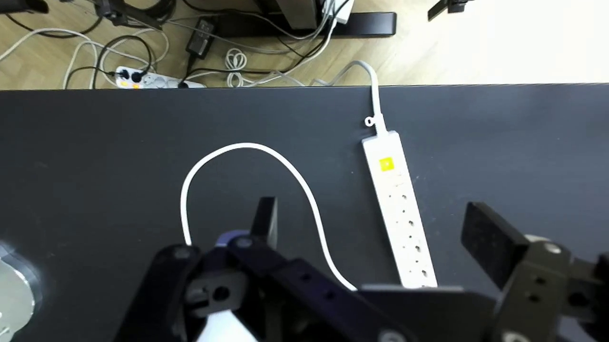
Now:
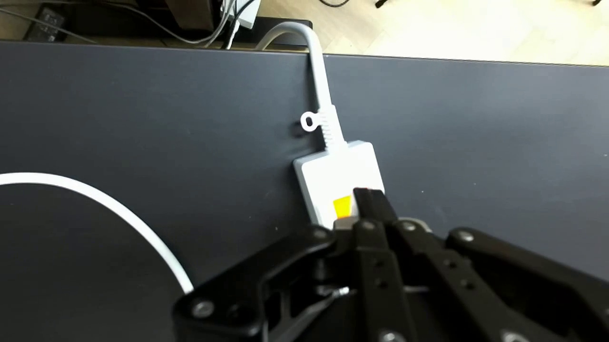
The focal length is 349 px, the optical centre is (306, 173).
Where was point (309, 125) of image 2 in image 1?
[369, 123]
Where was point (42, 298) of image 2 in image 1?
[251, 196]
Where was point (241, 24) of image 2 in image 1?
[338, 21]
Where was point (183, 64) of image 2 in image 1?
[311, 94]
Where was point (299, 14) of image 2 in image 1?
[386, 7]
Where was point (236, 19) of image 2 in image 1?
[334, 18]
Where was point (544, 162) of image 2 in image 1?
[513, 142]
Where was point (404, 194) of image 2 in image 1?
[421, 158]
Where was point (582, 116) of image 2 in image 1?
[542, 114]
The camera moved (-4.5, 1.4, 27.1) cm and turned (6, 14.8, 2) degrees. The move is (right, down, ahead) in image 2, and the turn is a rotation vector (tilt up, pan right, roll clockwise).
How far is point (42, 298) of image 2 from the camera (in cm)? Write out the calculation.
Match in image 1: (251, 196)
Lens distortion: small
Without the rotation = (251, 196) rotated by (-6, -14.8, -2) degrees = (152, 240)
Parallax in x = 152 - 42 = 110 px
Pixels from centre = 152 - 306 = -154 px
Depth = (focal length * move right - pixels from centre * move ahead) / parallax = (349 * (-4.5) - (-154) * 27.1) / 110 = (-1570.5 - (-4173.4)) / 110 = 2602.9 / 110 = 23.7 cm
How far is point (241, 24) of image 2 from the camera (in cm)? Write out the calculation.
Match in image 1: (338, 21)
Lens distortion: small
Without the rotation = (338, 21) rotated by (-6, -14.8, -2) degrees = (243, 62)
Parallax in y = 62 - 24 = 38 px
Pixels from centre = 62 - 173 = -111 px
Depth = (focal length * move down - pixels from centre * move ahead) / parallax = (349 * 1.4 - (-111) * 27.1) / 38 = (488.6 - (-3008.1)) / 38 = 3496.7 / 38 = 92.0 cm
